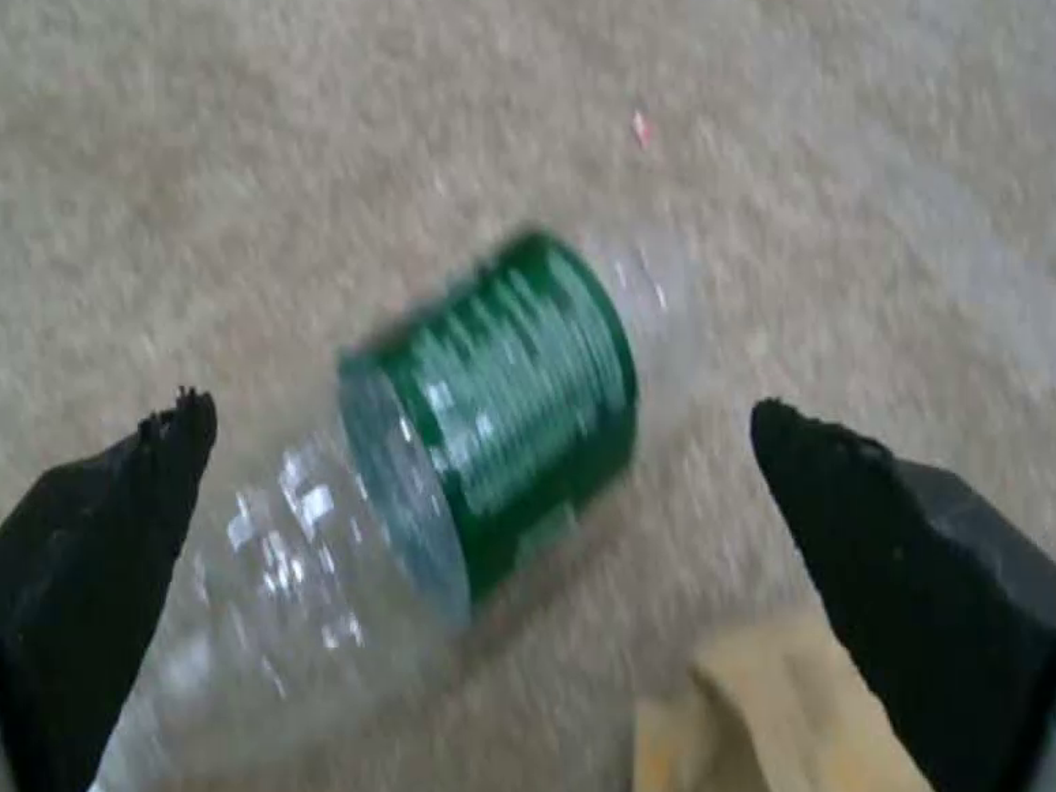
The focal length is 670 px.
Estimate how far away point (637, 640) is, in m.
0.188
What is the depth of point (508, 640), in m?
0.184
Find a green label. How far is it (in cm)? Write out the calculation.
Position in the image: (511, 375)
Opposite edges: (432, 466), (623, 330)
Size in pixels = √((623 − 432)² + (466 − 330)²) = 234 px
Actual size ≈ 5.4 cm
Distance from the camera = focal length × actual size ÷ size in pixels = 670 × 5.4 ÷ 234 = 15.5 cm
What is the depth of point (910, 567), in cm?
8.8
